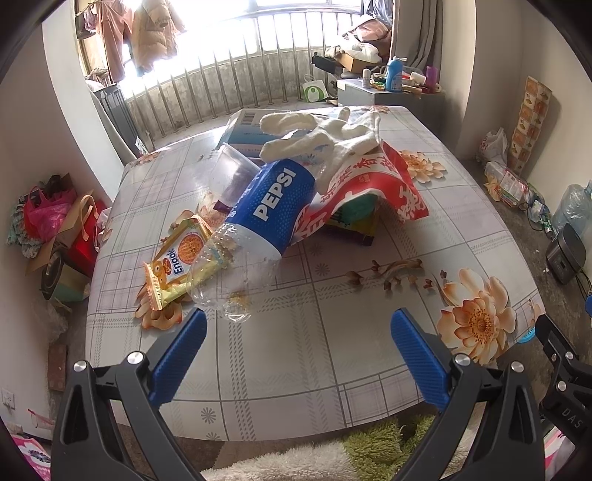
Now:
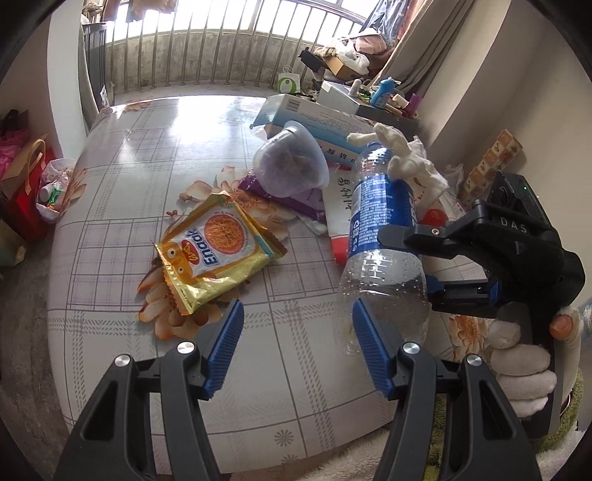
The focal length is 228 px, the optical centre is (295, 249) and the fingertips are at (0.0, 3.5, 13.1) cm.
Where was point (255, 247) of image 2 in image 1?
[209, 256]
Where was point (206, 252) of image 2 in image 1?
[176, 265]
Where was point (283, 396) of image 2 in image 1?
[210, 379]
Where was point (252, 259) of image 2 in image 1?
[206, 266]
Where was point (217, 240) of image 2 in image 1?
[184, 255]
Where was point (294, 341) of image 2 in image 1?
[230, 334]
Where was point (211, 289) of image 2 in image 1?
[175, 292]
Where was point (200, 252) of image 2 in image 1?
[172, 265]
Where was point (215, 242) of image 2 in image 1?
[183, 256]
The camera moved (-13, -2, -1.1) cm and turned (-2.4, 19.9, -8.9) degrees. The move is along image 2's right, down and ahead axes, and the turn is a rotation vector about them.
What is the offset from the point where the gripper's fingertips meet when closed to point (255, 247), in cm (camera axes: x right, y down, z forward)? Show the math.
Match in image 1: (209, 256)
Lens distortion: small
With the camera's turn undone = (209, 256) rotated by (2.4, -19.9, 8.9) degrees = (101, 223)
Shift in x = 101 - 255 = -154 px
Pixels from centre = 101 - 295 = -194 px
Depth = (focal length * move right - pixels from centre * move ahead) / shift = (228 * (-13) - (-194) * (-1.1)) / (-154) = (-2964 - 213.4) / (-154) = -3177.4 / (-154) = 20.6 cm
Right of the camera = (x - centre x) * depth / focal length = (255 - 295) * 20.6 / 228 = -3.6 cm
Down from the camera = (y - centre y) * depth / focal length = (247 - 249) * 20.6 / 228 = -0.2 cm
Offset = (right, down, depth) - fingertips = (-3.6, -0.2, 20.6) - (0.0, 3.5, 13.1) = (-3.6, -3.7, 7.5) cm
Between the fingers? no
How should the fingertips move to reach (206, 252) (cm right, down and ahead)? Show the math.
Match in image 1: (176, 265)
Lens distortion: too large to triangulate
Depth ≈ 18.4 cm
Right of the camera ≈ -7.6 cm
Down from the camera ≈ 0.3 cm
Offset = (right, down, depth) - fingertips = (-7.6, 0.3, 18.4) - (0.0, 3.5, 13.1) = (-7.6, -3.2, 5.3) cm
Between the fingers? no
